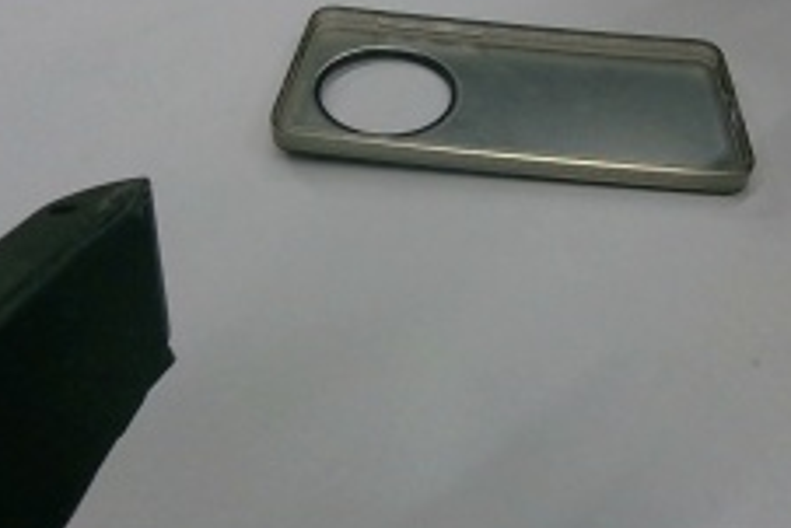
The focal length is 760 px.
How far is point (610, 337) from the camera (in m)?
0.214
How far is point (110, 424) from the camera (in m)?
0.082
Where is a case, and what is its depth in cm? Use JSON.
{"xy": [516, 103], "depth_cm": 28.8}
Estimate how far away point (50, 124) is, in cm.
27.4
